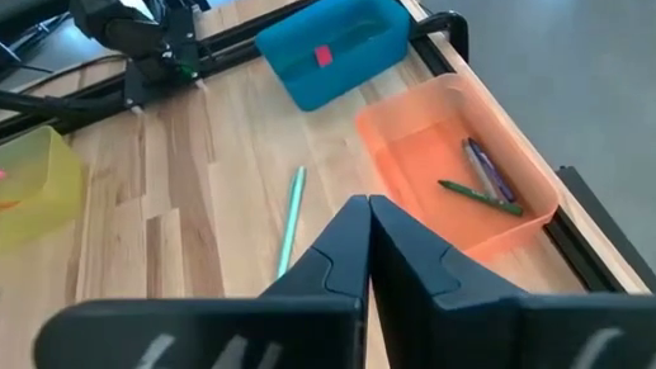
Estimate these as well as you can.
Before I go further, how long is the blue bin at pixel column 354, row 22 in m? Number only.
=> 0.202
Which is the far one, the teal pen at pixel column 297, row 184 or the blue bin at pixel column 354, row 22?
=> blue bin
Depth reading at the blue pen at pixel column 490, row 168 in m? Number only.
=> 0.429
How far back from the lens is the orange bin at pixel column 416, row 126 in m? Number only.
=> 0.486
